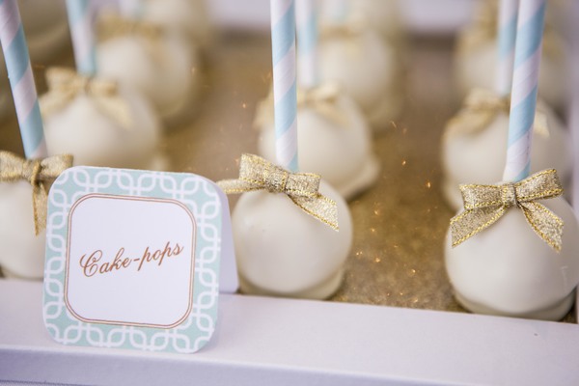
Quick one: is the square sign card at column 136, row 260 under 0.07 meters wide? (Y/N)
Y.

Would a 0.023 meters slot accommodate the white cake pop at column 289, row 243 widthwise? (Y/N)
N.

